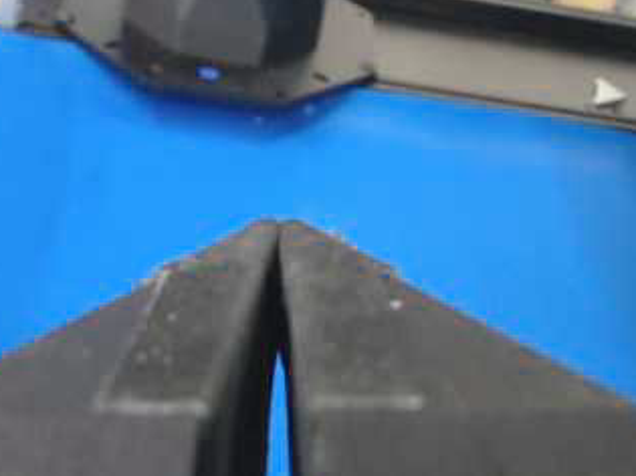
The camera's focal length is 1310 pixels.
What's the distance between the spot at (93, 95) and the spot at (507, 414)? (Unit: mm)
686 millimetres
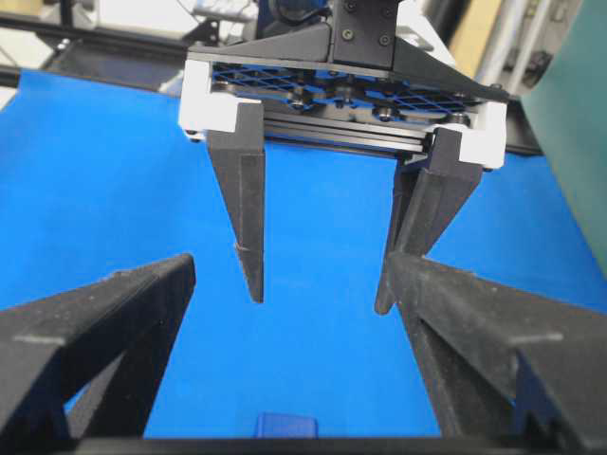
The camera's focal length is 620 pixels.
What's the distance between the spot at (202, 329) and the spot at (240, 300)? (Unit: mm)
47 millimetres
